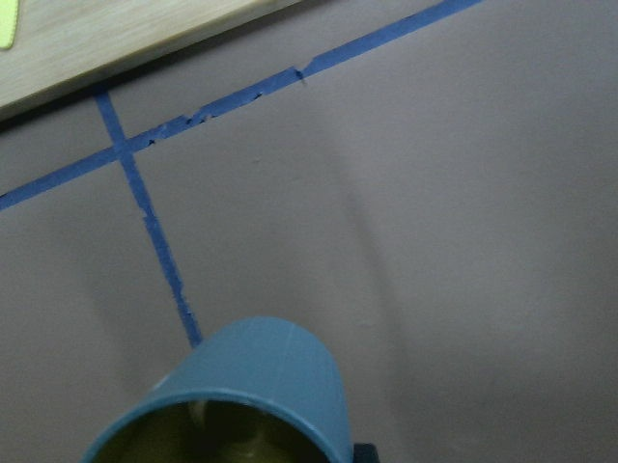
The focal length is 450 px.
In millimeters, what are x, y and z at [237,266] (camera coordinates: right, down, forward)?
(-48, 24, 290)

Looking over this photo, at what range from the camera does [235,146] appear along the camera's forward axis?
0.947ft

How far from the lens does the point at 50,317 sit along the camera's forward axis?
0.301 metres

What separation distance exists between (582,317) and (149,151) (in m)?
0.292

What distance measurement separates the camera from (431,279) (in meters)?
0.279

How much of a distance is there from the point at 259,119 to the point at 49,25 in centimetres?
14.5

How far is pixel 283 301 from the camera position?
288 millimetres

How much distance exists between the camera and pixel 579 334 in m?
0.271

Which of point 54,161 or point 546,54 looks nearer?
point 546,54

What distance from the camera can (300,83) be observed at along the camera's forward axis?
28.4 centimetres

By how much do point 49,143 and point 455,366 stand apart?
0.302m

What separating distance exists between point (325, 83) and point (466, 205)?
4.61 inches

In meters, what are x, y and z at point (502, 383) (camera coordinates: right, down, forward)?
(0.119, 0.095, 0.275)

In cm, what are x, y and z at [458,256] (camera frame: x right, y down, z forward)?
(9.2, 1.6, 27.7)

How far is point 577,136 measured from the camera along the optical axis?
0.270 meters

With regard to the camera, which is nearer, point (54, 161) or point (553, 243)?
point (553, 243)

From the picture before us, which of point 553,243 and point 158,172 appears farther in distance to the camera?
point 158,172

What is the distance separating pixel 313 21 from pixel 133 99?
12.7 centimetres

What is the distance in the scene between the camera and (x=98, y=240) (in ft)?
0.977

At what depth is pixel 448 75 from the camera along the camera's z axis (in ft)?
0.907

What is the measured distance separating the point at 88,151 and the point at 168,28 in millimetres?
97
